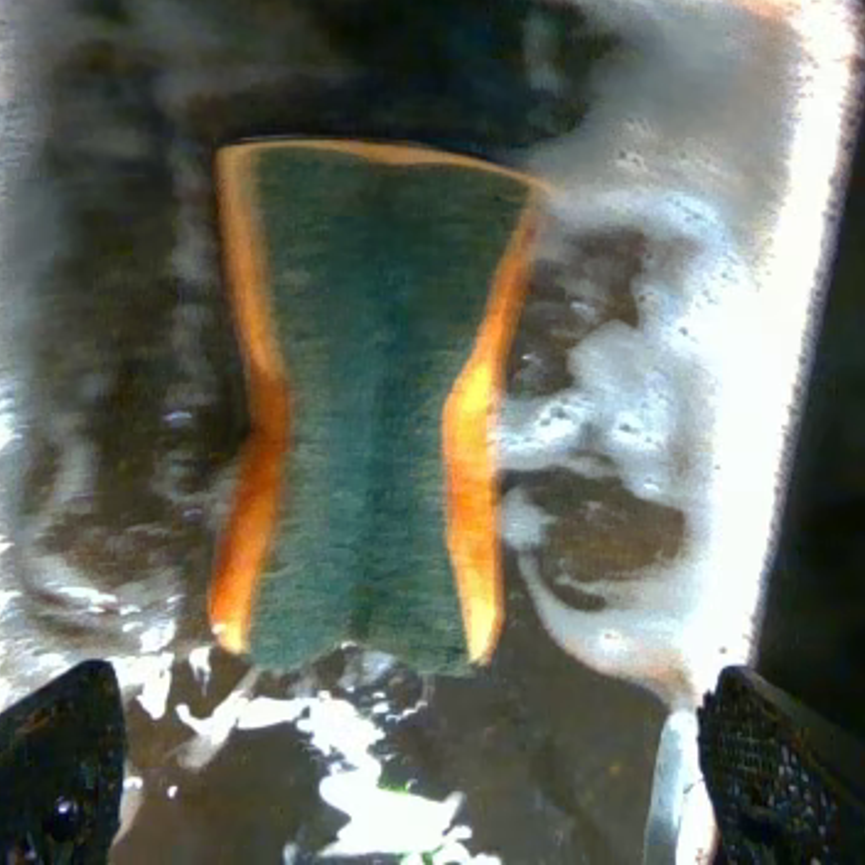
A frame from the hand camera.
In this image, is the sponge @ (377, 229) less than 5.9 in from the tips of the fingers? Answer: yes
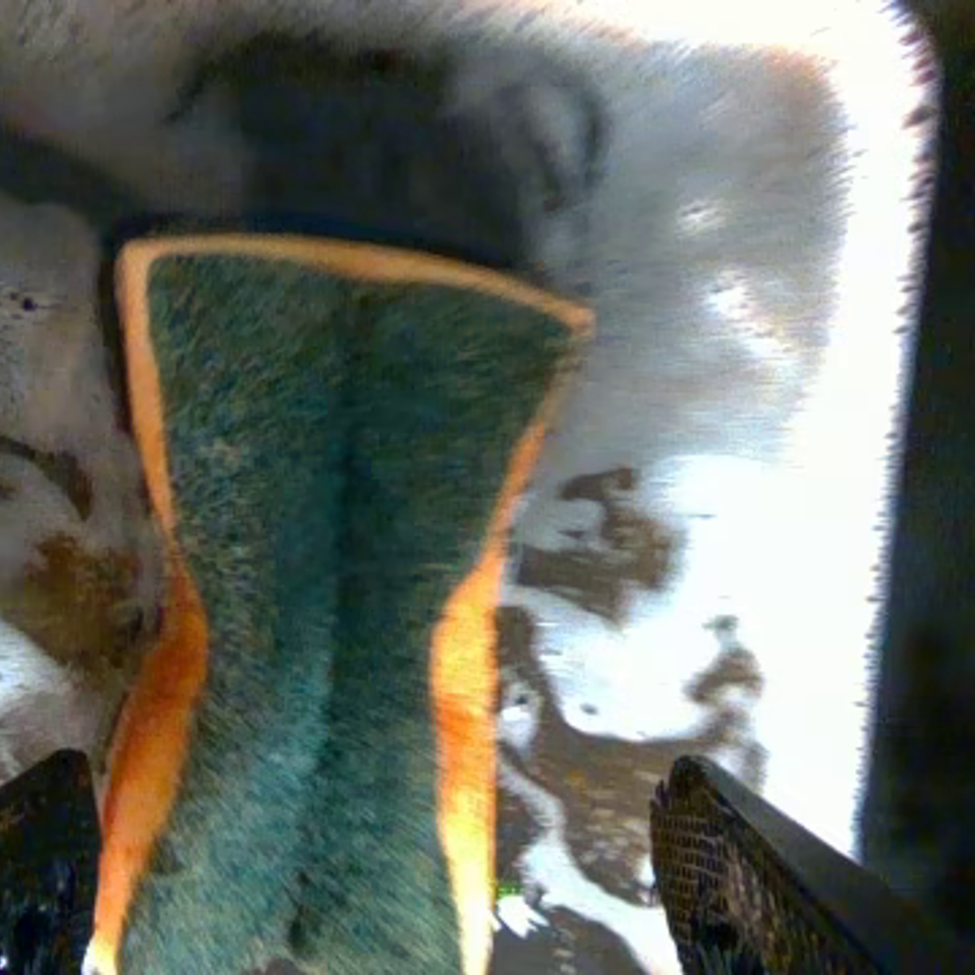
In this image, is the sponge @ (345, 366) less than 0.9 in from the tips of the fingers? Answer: no
